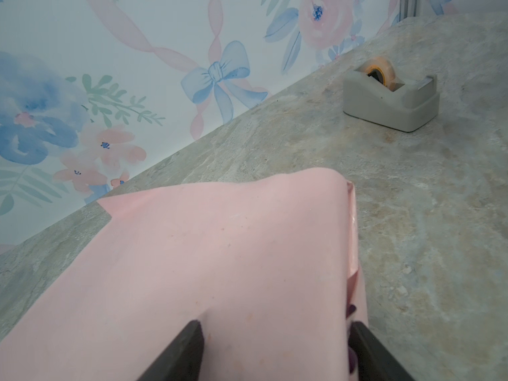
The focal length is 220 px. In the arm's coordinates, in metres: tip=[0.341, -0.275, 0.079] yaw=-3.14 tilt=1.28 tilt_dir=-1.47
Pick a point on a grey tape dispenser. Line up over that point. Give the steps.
Grey tape dispenser: at (390, 100)
Spot straight below the gripper: (276, 333)
Gap right in the picture ≈ 0.132 m
Gap up in the picture ≈ 0.242 m
Picture right, in the arm's axes = (cos(yaw), sin(yaw)) = (cos(-3.14), sin(-3.14)) = (-1.000, -0.002)
Picture up, in the arm's axes = (-sin(yaw), cos(yaw)) = (0.002, -1.000)
Move = gap right × picture right + gap up × picture up = 0.132 × (-1.000, -0.002) + 0.242 × (0.002, -1.000) = (-0.132, -0.242) m
Target = tip + move = (0.341, -0.275) + (-0.132, -0.242) = (0.209, -0.517) m
Distance to move = √((-0.132)² + (-0.242)²) = 0.276 m
Lined up before the move (within 0.02 m)? 0.276 ≥ 0.02, so no
